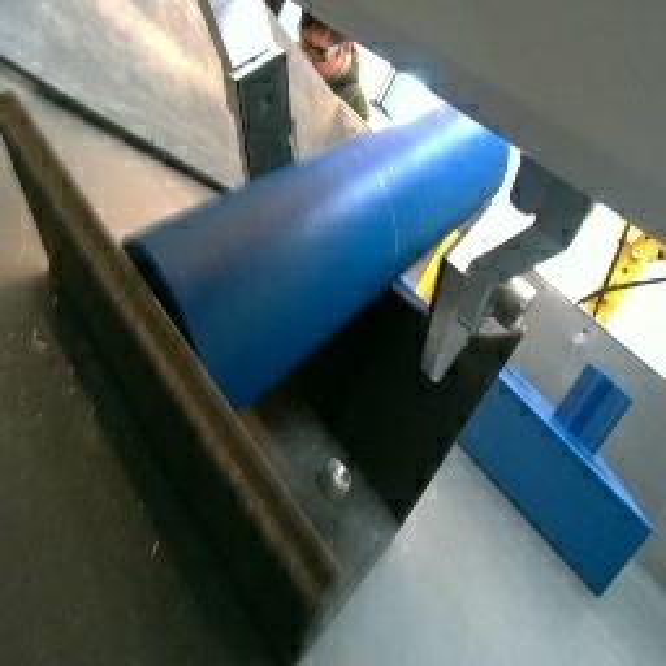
what is the distance from camera to the spot at pixel (383, 584) minus the distance to the fixture at (248, 495)
A: 7 cm B: 3 cm
A

From where this photo was taken, how far away is the spot at pixel (115, 521)?
A: 2 cm B: 4 cm C: 9 cm
C

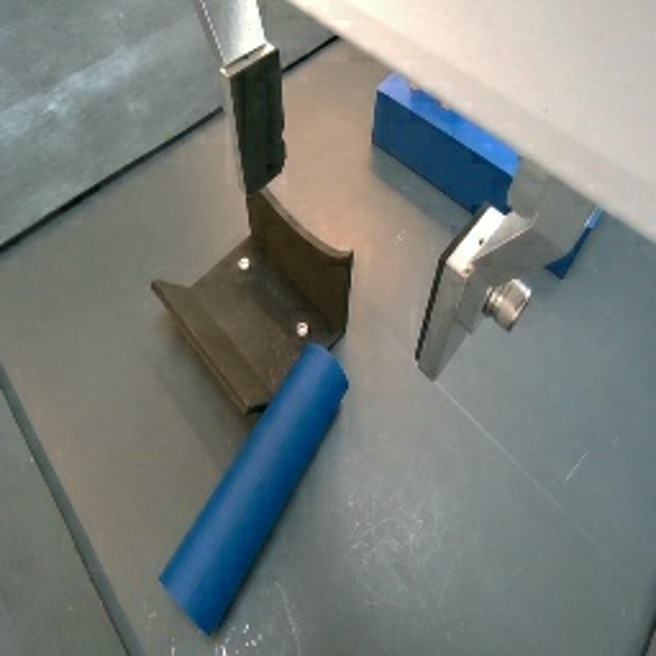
what is the distance from camera to the spot at pixel (465, 206) minus the distance to the spot at pixel (137, 367)
A: 13 cm B: 6 cm C: 8 cm D: 19 cm
C

From where this photo was taken, how far away is the spot at pixel (24, 257)?
A: 37 cm B: 22 cm
A

